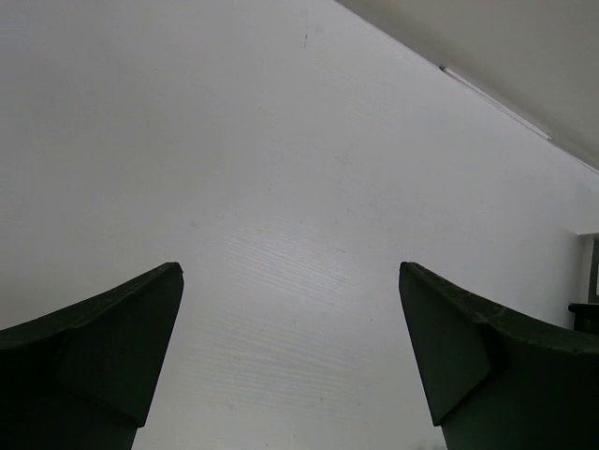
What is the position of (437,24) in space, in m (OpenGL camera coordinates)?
(0.165, 0.249, -0.441)

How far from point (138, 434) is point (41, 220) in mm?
184

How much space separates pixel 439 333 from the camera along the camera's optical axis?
0.108 metres

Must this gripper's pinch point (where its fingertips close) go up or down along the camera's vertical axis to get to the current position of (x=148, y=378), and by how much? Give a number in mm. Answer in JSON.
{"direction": "down", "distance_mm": 32}

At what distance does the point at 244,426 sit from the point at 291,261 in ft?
0.504

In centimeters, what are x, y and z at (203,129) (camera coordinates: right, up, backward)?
(-9.1, 9.3, -33.8)

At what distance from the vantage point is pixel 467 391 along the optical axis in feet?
0.294

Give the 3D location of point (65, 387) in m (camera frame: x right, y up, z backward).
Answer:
(-0.051, -0.034, -0.078)

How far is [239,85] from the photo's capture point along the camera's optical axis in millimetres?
356

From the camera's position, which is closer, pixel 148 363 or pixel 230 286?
pixel 148 363

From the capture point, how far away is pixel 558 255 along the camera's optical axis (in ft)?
1.734

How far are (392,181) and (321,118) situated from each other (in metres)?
0.108

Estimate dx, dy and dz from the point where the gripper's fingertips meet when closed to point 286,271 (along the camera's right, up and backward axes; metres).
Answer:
(-0.009, -0.023, -0.206)

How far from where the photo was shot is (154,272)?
0.131 m

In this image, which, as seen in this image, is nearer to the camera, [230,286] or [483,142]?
[230,286]

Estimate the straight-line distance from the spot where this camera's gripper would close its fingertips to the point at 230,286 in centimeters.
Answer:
19.5

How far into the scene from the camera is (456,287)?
11.1 cm

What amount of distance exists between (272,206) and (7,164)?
0.213 metres

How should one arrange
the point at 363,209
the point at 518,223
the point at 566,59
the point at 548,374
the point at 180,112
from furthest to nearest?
1. the point at 518,223
2. the point at 566,59
3. the point at 363,209
4. the point at 180,112
5. the point at 548,374

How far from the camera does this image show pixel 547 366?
0.196 feet

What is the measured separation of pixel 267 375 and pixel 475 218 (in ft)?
1.060

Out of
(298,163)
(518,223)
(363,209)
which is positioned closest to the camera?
(298,163)

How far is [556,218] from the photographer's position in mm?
536

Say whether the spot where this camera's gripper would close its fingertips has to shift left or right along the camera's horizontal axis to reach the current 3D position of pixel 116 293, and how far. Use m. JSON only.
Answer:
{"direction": "left", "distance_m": 0.049}

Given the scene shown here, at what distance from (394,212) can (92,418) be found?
0.369 meters

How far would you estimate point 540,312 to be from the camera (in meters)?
0.499

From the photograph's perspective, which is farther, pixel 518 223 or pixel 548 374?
pixel 518 223
